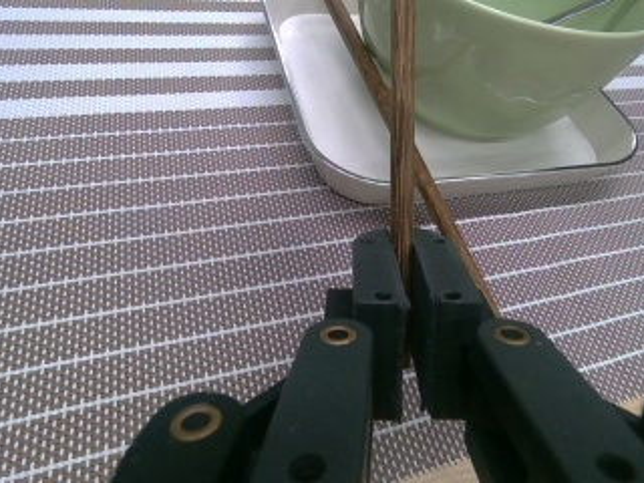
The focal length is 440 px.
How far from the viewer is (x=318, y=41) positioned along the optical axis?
0.223 metres

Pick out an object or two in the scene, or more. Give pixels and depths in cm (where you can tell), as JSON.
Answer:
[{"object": "white rectangular tray", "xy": [349, 151], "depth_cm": 18.1}, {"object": "striped placemat", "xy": [107, 202], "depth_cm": 15.5}, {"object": "pale green bowl", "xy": [500, 69], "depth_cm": 14.1}, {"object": "brown wooden chopstick", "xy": [401, 121]}]

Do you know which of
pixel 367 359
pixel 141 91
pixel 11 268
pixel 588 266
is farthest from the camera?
pixel 141 91

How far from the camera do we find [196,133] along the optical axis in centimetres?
17.9

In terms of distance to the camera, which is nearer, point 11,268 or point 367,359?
point 367,359

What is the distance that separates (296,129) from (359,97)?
0.036 metres

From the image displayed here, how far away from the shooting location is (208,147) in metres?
0.175

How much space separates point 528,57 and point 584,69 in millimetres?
23

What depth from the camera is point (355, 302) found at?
0.260ft

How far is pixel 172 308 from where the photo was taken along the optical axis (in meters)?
0.135

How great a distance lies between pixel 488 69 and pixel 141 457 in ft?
0.477

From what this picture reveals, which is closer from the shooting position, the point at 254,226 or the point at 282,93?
the point at 254,226

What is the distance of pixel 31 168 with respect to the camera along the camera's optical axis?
0.524 ft

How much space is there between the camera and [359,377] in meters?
0.063

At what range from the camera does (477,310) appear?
0.248ft

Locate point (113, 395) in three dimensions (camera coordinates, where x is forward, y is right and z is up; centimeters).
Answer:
(11.9, -5.5, -4.1)

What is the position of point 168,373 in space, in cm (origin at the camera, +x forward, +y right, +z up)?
(12.4, -4.2, -3.6)

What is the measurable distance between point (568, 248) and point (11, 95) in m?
0.228
